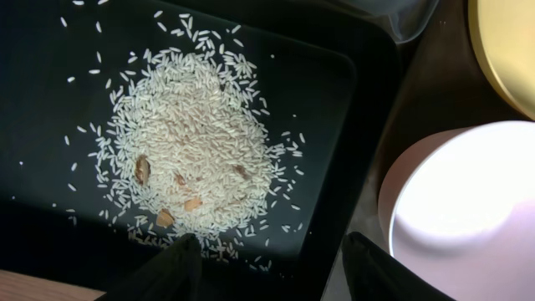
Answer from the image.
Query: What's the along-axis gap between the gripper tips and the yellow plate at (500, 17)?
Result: 11.9 centimetres.
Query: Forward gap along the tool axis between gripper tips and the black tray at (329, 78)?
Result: 11.2 centimetres.
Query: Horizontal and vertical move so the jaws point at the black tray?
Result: Right 4.0 centimetres and up 3.7 centimetres.
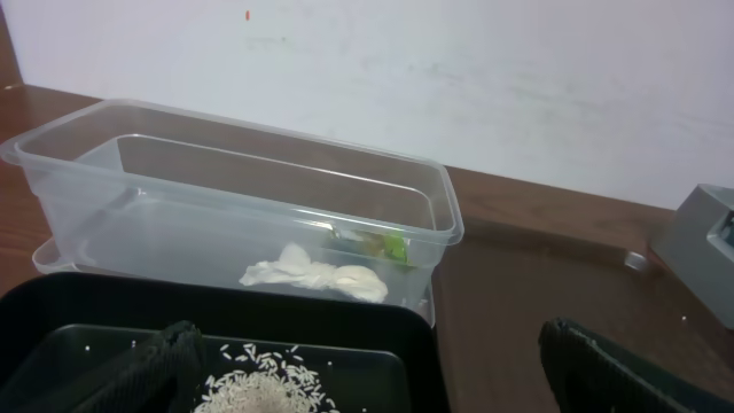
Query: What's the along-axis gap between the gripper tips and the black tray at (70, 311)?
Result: 12.7 centimetres.
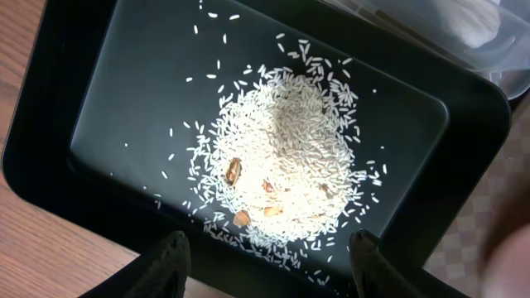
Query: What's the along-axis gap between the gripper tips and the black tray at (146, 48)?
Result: 13.5 centimetres.
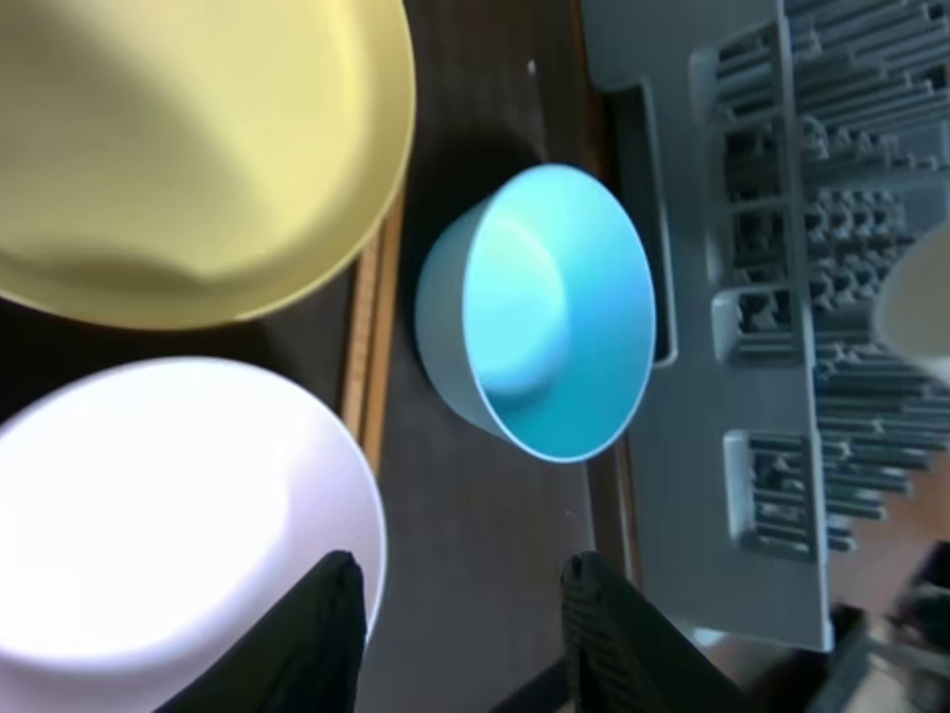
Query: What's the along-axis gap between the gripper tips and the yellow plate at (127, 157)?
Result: 13.5 centimetres.
